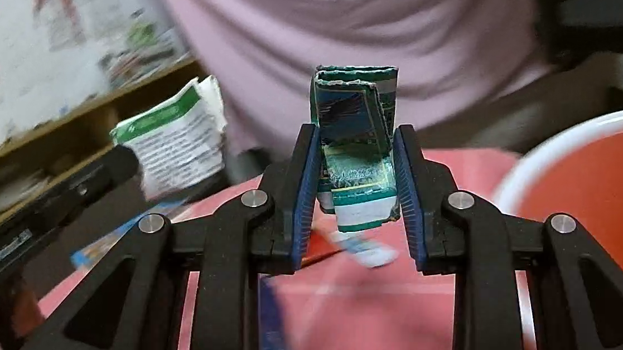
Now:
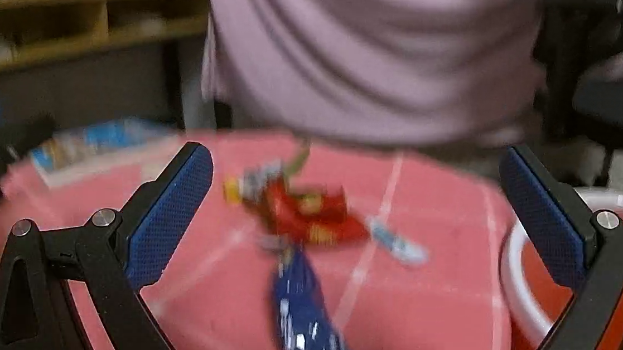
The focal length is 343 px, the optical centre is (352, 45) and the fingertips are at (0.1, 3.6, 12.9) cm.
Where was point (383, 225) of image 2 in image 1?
[353, 234]
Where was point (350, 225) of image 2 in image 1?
[318, 242]
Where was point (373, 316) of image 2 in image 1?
[331, 329]
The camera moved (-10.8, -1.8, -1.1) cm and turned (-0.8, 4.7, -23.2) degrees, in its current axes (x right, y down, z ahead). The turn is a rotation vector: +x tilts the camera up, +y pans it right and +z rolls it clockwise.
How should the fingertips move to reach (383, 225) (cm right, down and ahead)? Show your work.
In image 1: (353, 234)
Lens distortion: too large to triangulate
Estimated depth ≈ 27.5 cm
Right of the camera ≈ 2.8 cm
Down from the camera ≈ 16.1 cm
Offset = (right, down, depth) − fingertips = (2.8, 16.1, 27.5) − (0.1, 3.6, 12.9) = (2.7, 12.5, 14.6) cm
Between the fingers? no
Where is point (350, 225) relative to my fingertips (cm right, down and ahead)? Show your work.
In image 1: (318, 242)
Lens distortion: too large to triangulate
Estimated depth ≈ 25.0 cm
Right of the camera ≈ -0.1 cm
Down from the camera ≈ 14.6 cm
Offset = (right, down, depth) − fingertips = (-0.1, 14.6, 25.0) − (0.1, 3.6, 12.9) = (-0.2, 11.0, 12.1) cm
Between the fingers? no
